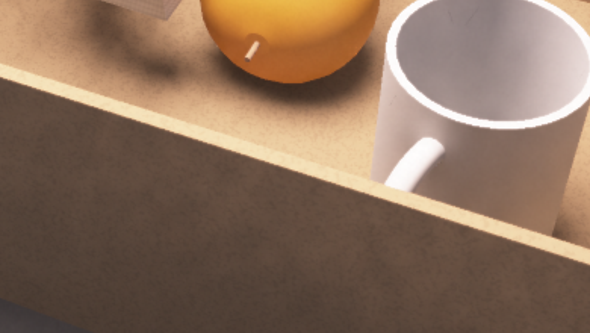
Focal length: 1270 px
Quick one: the point at (218, 0) nearer the lens than the point at (513, 136)? Answer yes or no.
no
Is it the point at (182, 200) or the mug at (487, 79) that's closer to the camera?
the point at (182, 200)
The point at (192, 143) vs the point at (235, 115), which is nearer the lens?
the point at (192, 143)
How far is the mug at (487, 79) to the point at (235, 115) in centimetres?
11.1 centimetres
Check whether the distance from the camera to the point at (59, 15) exceeds 38 centimetres. Answer yes or no.
yes
How far away from the viewer does the point at (129, 21) sit in centimetres?
57.5 centimetres
